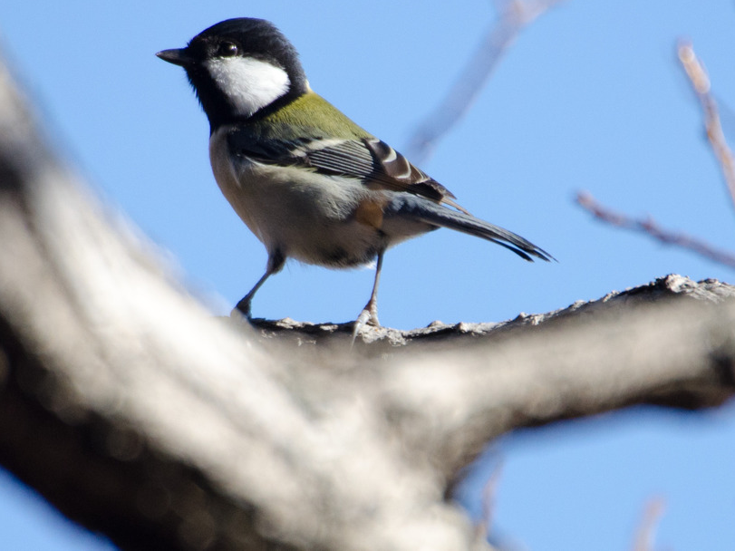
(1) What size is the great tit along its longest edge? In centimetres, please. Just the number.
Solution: 13.0
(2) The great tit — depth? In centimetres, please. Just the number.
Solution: 38.6
